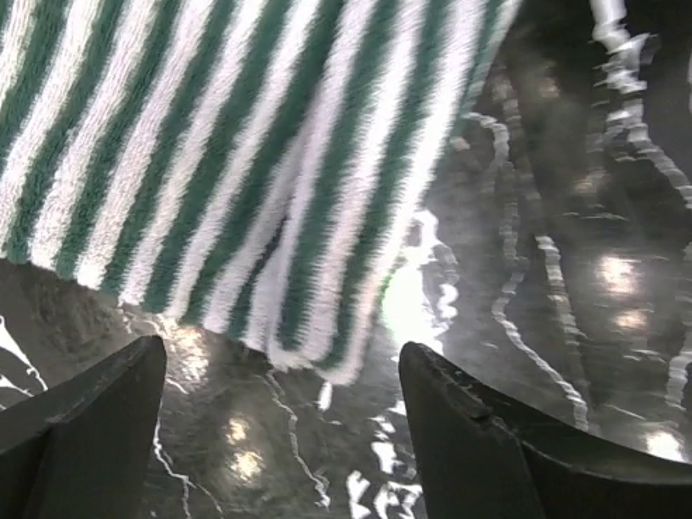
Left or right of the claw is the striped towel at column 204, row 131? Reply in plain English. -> Relative to the end effector, the striped towel falls on the left.
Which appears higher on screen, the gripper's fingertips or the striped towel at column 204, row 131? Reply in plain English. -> The striped towel at column 204, row 131 is higher in the 2D image.
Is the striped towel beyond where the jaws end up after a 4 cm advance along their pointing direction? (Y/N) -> Y.
